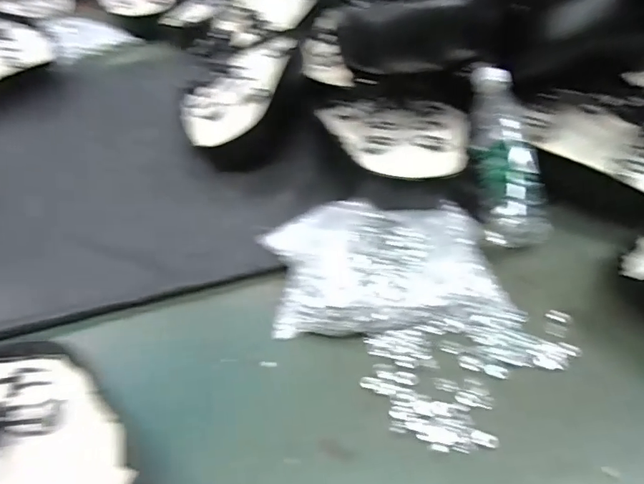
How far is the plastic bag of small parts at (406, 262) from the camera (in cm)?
55.9
